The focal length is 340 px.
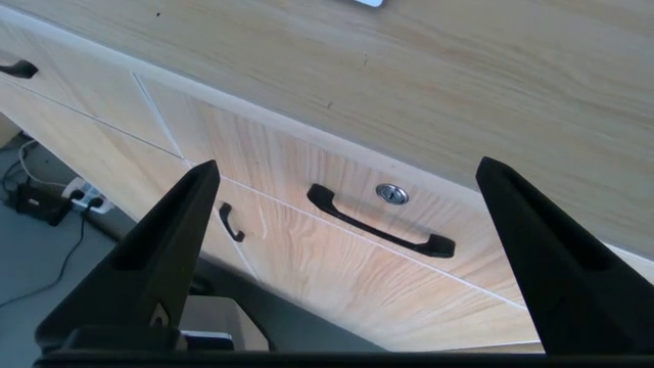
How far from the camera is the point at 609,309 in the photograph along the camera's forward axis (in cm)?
6.6

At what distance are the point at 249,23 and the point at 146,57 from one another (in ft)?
0.299

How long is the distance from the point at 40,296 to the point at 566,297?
1.258 m

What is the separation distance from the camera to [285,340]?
3.130 feet

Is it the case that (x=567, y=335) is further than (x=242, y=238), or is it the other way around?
(x=242, y=238)

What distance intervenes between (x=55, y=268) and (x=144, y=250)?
1197mm

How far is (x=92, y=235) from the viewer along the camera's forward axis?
104.1 centimetres

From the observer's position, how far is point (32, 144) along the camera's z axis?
45.12 inches

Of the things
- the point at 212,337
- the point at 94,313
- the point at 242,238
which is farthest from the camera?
the point at 212,337

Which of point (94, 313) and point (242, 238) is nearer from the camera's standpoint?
point (94, 313)

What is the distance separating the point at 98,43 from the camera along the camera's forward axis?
0.262 meters

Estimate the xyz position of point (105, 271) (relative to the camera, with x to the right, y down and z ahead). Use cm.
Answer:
(-4.8, 2.0, 7.2)

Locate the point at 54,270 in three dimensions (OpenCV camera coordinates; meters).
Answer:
(-0.802, 0.262, 0.973)

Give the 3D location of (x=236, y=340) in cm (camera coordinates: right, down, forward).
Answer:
(-22.9, 40.6, 84.6)

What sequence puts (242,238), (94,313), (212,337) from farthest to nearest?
1. (212,337)
2. (242,238)
3. (94,313)

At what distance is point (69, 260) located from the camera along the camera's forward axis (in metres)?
0.996

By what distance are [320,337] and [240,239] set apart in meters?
0.541

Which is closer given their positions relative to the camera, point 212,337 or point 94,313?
point 94,313

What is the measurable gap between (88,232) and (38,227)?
147 millimetres

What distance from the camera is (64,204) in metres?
1.067

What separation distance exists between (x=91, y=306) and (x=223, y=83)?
219 millimetres

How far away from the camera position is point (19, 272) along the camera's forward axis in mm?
961

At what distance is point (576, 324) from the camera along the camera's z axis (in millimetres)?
73
